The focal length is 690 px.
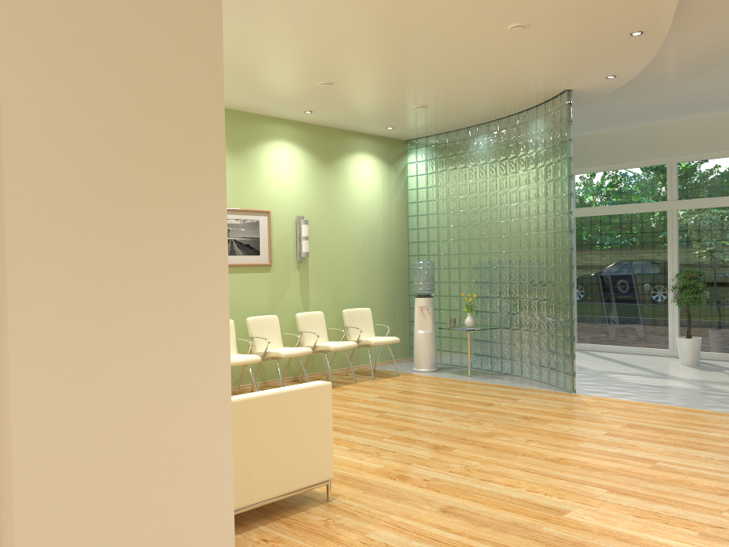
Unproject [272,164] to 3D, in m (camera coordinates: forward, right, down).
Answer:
(8.58, -1.15, -1.36)

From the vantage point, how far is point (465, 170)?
9611mm

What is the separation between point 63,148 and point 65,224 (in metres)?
0.29

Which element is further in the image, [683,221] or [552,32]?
[683,221]

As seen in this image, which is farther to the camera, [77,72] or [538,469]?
[538,469]

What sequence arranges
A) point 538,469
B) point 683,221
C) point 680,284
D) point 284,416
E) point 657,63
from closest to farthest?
point 284,416
point 538,469
point 657,63
point 680,284
point 683,221

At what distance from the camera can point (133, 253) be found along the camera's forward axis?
112 inches

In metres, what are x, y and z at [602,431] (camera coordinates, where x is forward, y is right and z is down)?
(5.89, 2.04, 1.35)

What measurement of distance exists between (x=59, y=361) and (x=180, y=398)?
57 centimetres

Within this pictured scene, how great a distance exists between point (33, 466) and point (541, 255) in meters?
6.74

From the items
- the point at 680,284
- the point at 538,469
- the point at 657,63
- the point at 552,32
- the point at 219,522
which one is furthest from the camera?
the point at 680,284

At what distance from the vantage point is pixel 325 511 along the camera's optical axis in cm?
407

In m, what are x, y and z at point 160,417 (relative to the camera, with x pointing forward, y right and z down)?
(2.92, -0.88, 0.62)

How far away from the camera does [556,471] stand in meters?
4.78

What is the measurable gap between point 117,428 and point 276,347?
5.52 m

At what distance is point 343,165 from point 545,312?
337 cm

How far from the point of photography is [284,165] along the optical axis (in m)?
8.73

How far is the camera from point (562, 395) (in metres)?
7.50

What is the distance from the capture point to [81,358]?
8.78 feet

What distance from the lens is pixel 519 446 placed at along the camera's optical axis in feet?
17.9

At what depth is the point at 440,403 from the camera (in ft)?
23.6

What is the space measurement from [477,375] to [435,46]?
4.54 metres

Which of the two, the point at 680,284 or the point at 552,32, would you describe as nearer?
the point at 552,32
